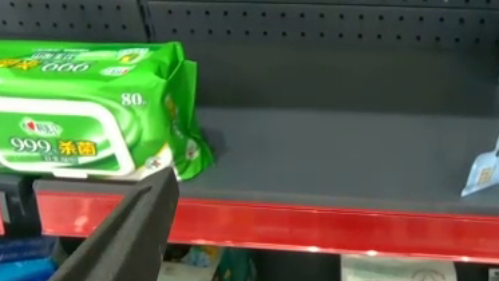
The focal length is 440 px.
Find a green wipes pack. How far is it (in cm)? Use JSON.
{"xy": [68, 110], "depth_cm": 32.1}
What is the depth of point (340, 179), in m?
0.377
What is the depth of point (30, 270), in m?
0.638
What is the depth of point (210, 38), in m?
0.582
